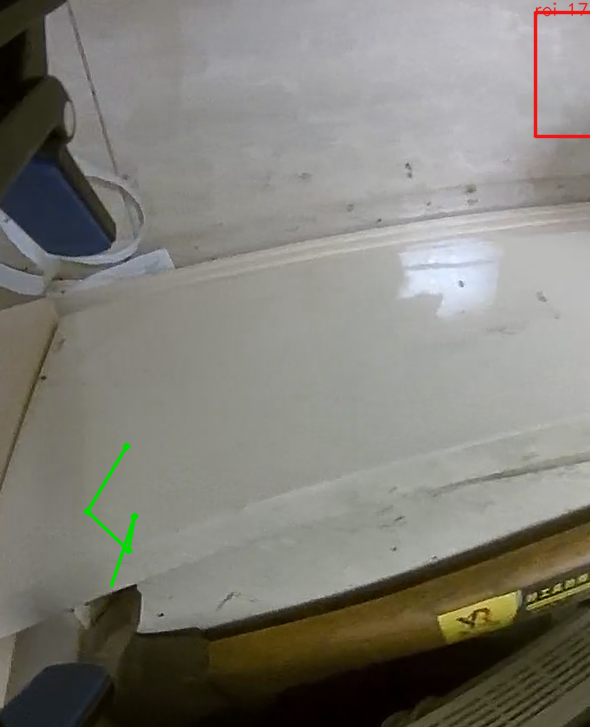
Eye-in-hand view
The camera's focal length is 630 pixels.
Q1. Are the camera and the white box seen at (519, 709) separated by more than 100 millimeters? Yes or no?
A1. Yes.

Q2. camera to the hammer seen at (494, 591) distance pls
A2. About 171 millimeters.

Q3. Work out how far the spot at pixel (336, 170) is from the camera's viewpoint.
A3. About 298 millimeters.

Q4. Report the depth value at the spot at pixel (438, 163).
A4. About 300 millimeters.

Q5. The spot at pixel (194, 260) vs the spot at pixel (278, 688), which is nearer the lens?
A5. The spot at pixel (278, 688).

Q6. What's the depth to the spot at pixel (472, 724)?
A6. About 167 millimeters.

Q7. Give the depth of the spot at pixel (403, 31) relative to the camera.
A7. About 263 millimeters.

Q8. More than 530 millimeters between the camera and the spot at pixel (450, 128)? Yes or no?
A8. No.

